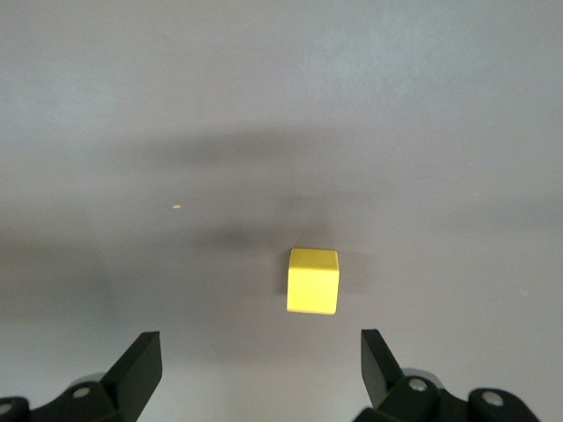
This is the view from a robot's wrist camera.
the yellow block at pixel 312,280 depth estimate: 0.33 meters
the point at 317,385 depth from viewpoint: 0.43 meters
the point at 281,120 depth: 0.33 meters
the point at 54,40 z distance from camera: 0.33 meters
estimated 3D distance, the yellow block at pixel 312,280 to the point at 455,142: 0.19 meters
